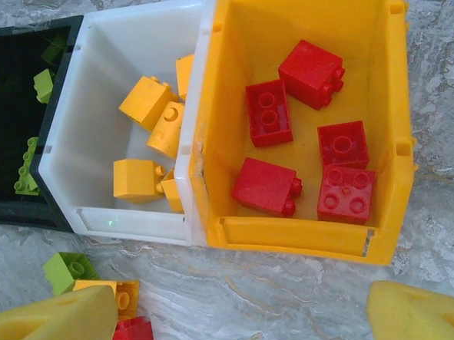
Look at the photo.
**Is the orange bin at (299, 230) left or right of the robot hand?**
Right.

**Would the orange bin at (299, 230) remain out ahead of the end effector after it moves 0.059 meters forward? True or false?**
True.

